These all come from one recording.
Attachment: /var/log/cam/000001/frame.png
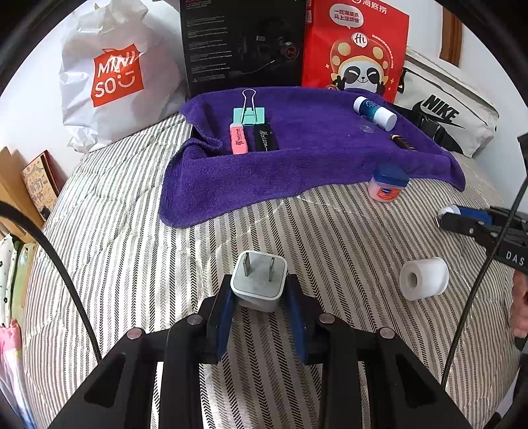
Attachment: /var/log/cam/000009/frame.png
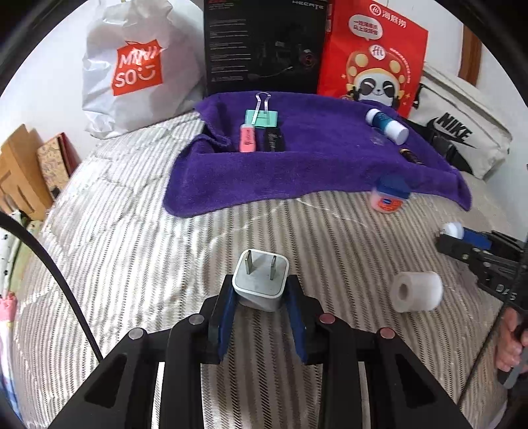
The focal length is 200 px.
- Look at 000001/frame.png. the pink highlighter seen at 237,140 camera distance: 0.200 m.
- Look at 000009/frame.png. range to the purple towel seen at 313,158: 0.155 m.
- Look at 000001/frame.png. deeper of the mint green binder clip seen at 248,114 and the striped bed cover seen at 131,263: The mint green binder clip.
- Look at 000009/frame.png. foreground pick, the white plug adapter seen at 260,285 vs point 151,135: The white plug adapter seen at 260,285.
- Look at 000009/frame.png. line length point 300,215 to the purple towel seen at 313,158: 0.048 m.
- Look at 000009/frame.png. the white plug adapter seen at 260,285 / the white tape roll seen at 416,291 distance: 0.099 m.
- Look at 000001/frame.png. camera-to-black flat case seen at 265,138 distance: 0.201 m.
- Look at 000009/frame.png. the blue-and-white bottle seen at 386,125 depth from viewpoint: 0.254 m.
